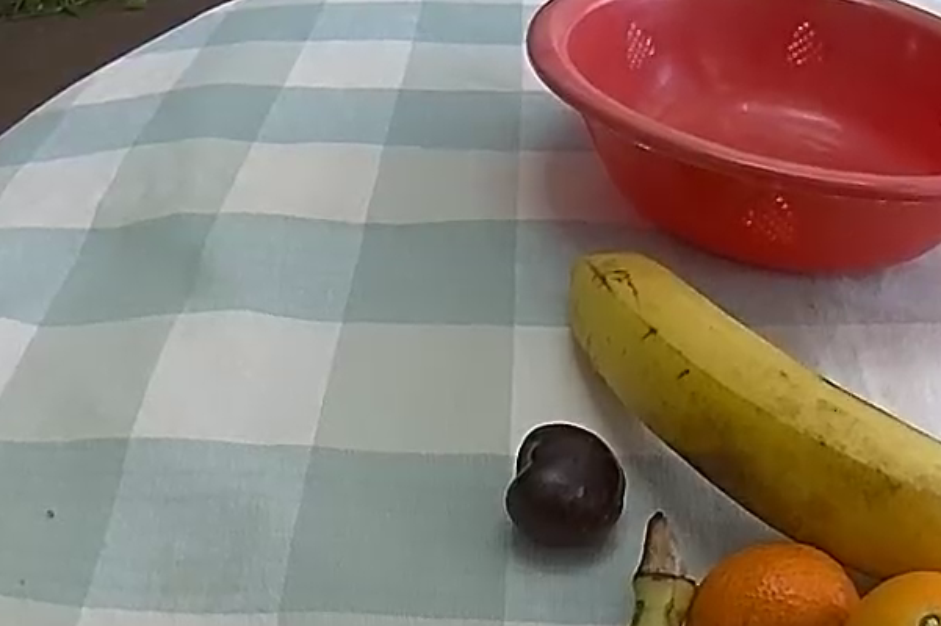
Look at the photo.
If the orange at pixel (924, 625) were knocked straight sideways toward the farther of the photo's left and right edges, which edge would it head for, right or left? left
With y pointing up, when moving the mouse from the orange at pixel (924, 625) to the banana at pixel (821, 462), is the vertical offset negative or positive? positive
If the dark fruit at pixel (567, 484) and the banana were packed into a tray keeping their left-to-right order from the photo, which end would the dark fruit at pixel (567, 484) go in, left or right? left
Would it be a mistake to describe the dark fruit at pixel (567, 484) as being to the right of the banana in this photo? yes
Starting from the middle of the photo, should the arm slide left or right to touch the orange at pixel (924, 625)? right
